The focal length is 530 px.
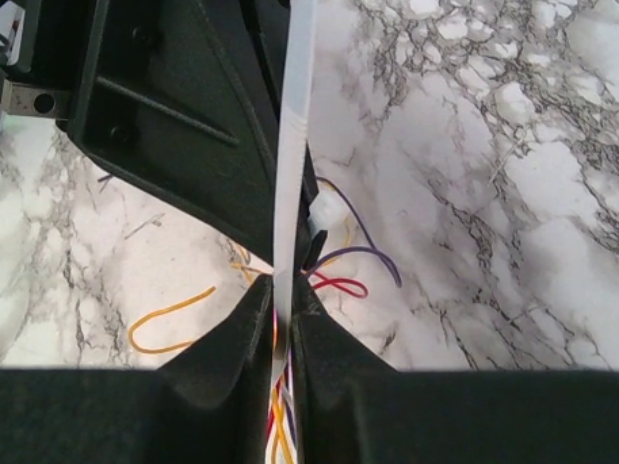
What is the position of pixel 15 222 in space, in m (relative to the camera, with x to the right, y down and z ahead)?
(-0.197, -0.006, 0.348)

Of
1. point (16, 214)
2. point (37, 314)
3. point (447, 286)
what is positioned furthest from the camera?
point (16, 214)

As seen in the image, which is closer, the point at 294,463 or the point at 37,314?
the point at 294,463

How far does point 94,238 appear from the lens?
0.330m

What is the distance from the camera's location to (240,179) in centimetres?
13.5

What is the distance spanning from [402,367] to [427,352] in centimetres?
1.4

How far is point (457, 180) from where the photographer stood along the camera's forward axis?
31.7 centimetres

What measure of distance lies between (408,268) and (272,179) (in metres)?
0.172

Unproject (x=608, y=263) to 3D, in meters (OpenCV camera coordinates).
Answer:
(0.152, 0.016, 0.273)

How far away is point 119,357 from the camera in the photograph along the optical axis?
0.916 ft

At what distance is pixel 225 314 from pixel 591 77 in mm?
281

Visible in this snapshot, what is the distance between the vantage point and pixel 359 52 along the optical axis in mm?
401

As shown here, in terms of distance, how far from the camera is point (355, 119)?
1.180ft

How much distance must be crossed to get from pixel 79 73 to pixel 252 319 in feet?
0.308

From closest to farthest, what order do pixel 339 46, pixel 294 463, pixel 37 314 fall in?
1. pixel 294 463
2. pixel 37 314
3. pixel 339 46

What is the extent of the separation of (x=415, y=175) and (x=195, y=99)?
0.206 m

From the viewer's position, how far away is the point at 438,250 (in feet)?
0.955

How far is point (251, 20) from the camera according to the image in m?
0.141

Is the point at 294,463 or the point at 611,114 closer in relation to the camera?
the point at 294,463

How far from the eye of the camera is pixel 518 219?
29.6cm

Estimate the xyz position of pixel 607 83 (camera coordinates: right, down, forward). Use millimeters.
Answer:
(192, -96, 346)

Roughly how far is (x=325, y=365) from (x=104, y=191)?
0.307 m

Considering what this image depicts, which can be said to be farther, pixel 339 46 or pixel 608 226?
pixel 339 46
